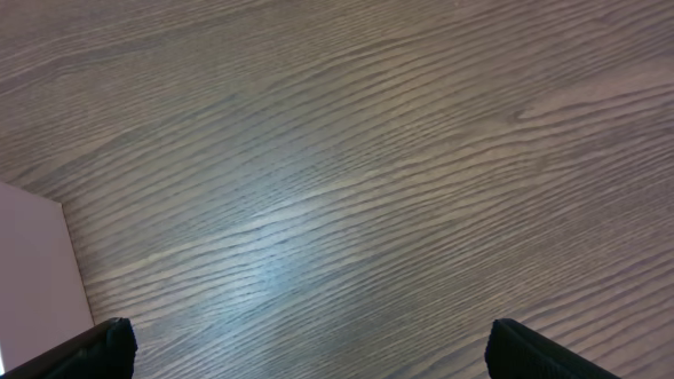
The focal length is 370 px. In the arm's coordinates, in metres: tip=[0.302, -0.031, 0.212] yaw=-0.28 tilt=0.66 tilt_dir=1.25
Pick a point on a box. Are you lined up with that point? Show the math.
Box: pixel (6, 224)
Where the gripper would land if lowered straight down: (297, 307)
Gap right in the image ≈ -0.199 m
Gap up in the image ≈ 0.055 m
Image right, in the arm's axes = (cos(yaw), sin(yaw)) = (cos(-0.28), sin(-0.28)) = (0.961, -0.276)
Image up, in the arm's axes = (-sin(yaw), cos(yaw)) = (0.276, 0.961)
Move = gap right × image right + gap up × image up = -0.199 × (0.961, -0.276) + 0.055 × (0.276, 0.961) = (-0.176, 0.108) m
Goal = tip + move = (0.302, -0.031) + (-0.176, 0.108) = (0.126, 0.077) m
Distance to move = √((-0.176)² + 0.108²) = 0.206 m
Lined up (within 0.02 m)? 0.206 ≥ 0.02, so no
